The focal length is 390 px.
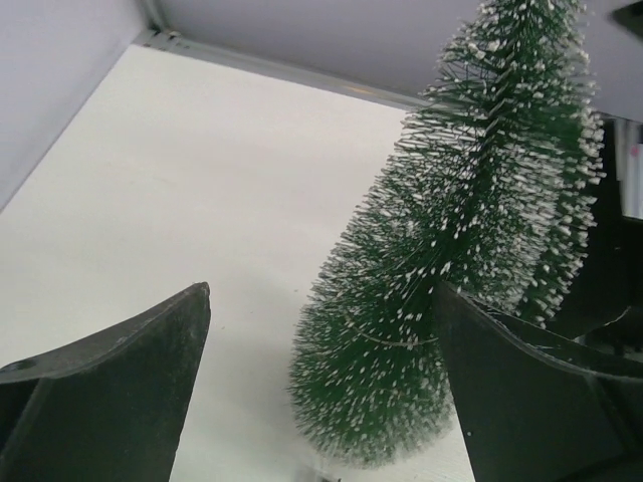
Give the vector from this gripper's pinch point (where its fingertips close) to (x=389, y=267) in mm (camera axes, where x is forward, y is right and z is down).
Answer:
(20, 30, -8)

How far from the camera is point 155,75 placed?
60.1cm

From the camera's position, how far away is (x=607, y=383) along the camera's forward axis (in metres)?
0.06

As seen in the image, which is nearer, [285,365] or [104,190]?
[285,365]

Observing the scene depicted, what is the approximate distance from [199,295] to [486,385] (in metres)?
0.10

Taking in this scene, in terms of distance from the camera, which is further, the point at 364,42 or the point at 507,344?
the point at 364,42

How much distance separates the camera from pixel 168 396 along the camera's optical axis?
0.11 metres

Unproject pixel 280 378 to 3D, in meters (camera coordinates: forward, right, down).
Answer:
(0.422, -0.048, 0.144)

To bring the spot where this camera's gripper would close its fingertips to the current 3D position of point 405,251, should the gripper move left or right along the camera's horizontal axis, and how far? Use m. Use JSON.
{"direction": "right", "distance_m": 0.035}

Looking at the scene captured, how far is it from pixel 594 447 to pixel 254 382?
39.4 cm

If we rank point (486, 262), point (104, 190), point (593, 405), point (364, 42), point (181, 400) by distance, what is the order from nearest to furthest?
point (593, 405) < point (181, 400) < point (486, 262) < point (104, 190) < point (364, 42)

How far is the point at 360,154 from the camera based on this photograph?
542 millimetres

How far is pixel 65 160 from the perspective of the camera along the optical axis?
0.54 metres

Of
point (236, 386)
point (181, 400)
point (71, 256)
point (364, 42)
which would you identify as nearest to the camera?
point (181, 400)

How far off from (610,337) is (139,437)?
1.596 feet

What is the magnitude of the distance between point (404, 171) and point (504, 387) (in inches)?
3.59

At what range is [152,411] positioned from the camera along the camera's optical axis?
100mm

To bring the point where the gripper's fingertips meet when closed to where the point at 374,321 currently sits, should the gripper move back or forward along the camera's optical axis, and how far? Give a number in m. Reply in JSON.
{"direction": "forward", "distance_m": 0.032}

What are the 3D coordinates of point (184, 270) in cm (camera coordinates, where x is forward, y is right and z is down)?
(47.2, -16.9, 3.2)

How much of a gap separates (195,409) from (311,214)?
0.26 m

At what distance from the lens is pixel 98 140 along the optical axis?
1.807 feet

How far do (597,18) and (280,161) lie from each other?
427 mm

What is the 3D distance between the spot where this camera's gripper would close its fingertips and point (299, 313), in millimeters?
308

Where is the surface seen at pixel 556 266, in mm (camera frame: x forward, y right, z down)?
(174, 103, 10)

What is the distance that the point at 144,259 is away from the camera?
0.48m

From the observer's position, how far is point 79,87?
578 mm
